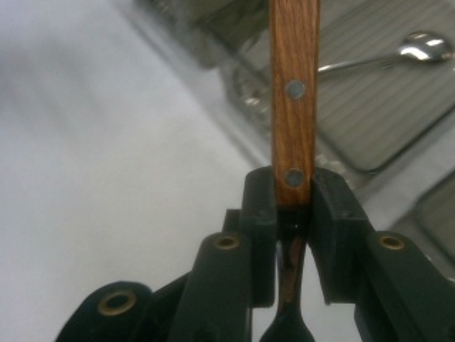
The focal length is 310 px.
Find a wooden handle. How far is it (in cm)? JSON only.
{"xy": [287, 91], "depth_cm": 8.0}
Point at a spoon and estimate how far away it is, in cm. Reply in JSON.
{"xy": [427, 47], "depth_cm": 27.8}
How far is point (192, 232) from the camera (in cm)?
22.6
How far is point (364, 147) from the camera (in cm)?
24.3
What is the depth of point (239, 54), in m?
0.194
